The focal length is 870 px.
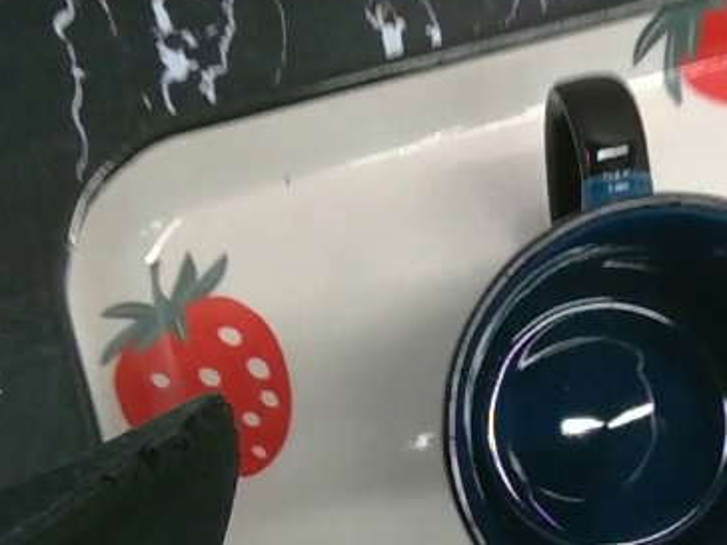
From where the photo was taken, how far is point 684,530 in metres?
0.186

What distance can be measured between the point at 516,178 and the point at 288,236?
6.7cm

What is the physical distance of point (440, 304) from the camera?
0.246 meters

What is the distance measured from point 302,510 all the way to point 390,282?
6.8 cm

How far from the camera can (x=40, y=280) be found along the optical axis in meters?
0.264

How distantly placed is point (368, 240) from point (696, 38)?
4.48 inches

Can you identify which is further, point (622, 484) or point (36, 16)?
point (36, 16)

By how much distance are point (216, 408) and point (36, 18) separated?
0.179 metres

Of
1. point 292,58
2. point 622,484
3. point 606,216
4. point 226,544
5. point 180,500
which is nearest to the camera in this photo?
point 180,500

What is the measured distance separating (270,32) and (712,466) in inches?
6.98

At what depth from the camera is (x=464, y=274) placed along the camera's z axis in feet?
0.807

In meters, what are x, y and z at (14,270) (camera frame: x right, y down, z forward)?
(-0.098, 0.000, 0.265)

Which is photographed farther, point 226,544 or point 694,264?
point 226,544

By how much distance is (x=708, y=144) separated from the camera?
0.244m

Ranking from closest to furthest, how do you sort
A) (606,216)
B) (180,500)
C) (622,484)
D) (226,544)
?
1. (180,500)
2. (606,216)
3. (622,484)
4. (226,544)

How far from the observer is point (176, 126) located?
26.1 centimetres

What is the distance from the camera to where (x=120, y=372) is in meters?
0.249

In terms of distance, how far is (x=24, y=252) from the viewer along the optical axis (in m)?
0.266

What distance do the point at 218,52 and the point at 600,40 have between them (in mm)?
113

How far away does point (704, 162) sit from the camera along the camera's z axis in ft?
0.799

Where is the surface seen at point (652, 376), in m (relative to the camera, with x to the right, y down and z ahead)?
(0.068, 0.025, 0.197)

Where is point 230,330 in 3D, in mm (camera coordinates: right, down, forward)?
(-36, 16, 251)

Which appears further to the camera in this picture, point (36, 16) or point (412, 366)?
point (36, 16)
